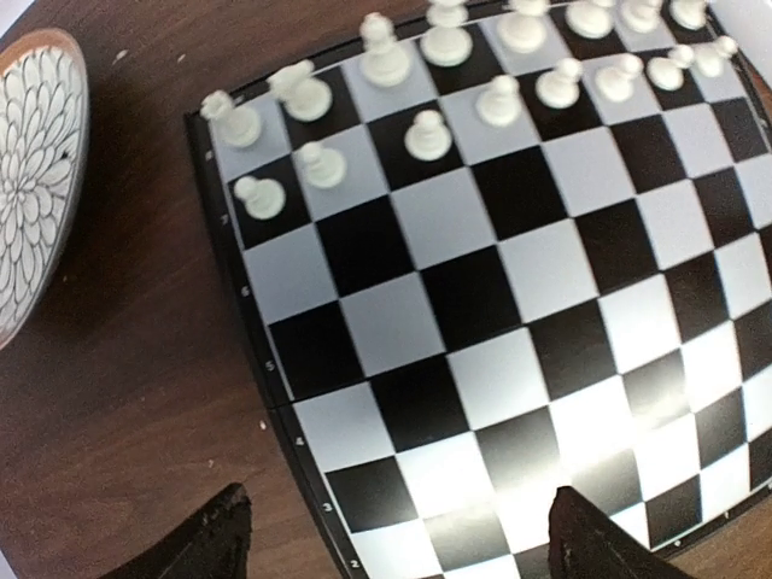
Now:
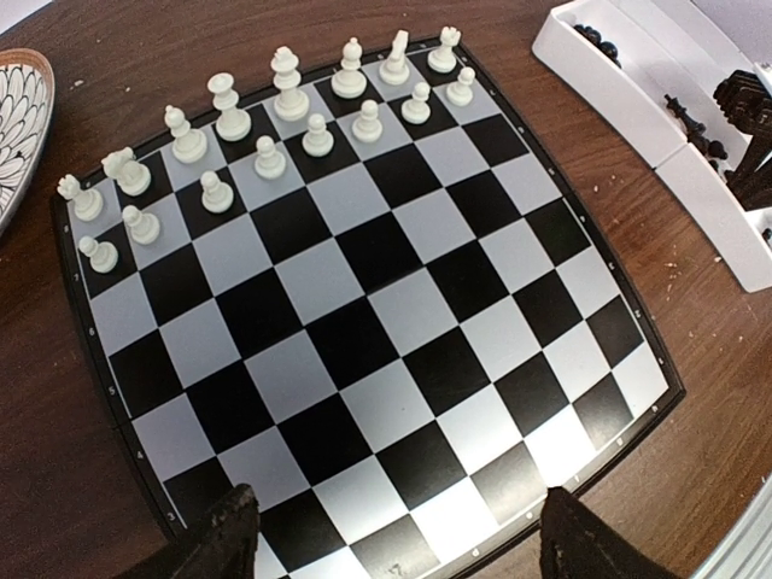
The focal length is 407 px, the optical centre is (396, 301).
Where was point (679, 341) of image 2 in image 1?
out of view
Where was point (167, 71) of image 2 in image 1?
[228, 29]
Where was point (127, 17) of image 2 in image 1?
out of view
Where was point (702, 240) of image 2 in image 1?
out of view
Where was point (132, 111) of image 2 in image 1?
[190, 87]
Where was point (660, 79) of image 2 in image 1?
out of view
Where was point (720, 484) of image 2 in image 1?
out of view
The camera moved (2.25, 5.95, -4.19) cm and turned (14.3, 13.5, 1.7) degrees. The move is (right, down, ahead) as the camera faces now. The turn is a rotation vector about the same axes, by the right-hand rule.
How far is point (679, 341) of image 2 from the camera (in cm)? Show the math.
Match in image 1: out of view, so can't triangulate
Depth by eye ≈ 22.3 cm
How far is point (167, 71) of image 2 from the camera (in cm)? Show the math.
Match in image 1: (228, 29)
Lens distortion: too large to triangulate
Depth by eye ≈ 21.8 cm
